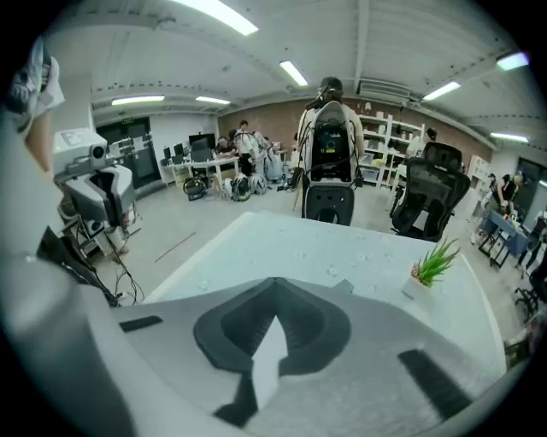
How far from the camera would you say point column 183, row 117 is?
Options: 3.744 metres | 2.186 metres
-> 3.744 metres
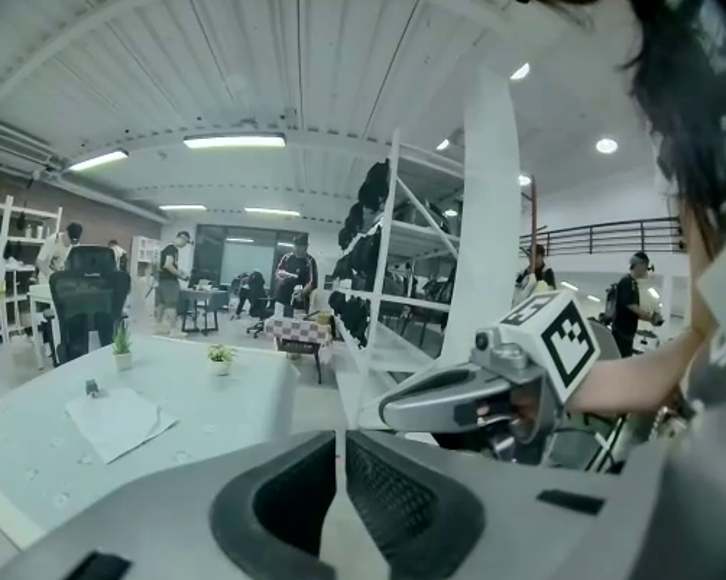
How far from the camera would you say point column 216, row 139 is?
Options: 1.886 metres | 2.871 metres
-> 1.886 metres
